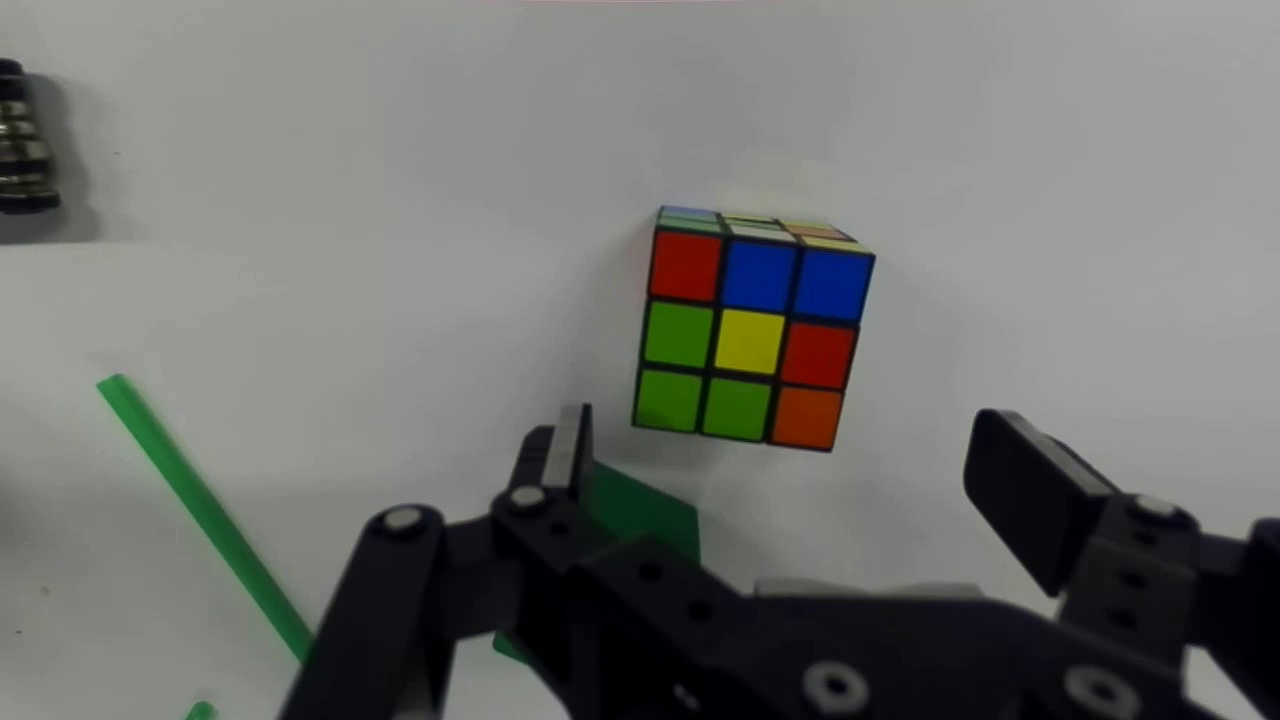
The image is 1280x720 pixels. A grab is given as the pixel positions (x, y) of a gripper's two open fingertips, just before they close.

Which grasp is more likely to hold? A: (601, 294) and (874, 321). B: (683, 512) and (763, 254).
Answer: A

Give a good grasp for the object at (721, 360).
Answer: [[607, 298], [865, 328]]

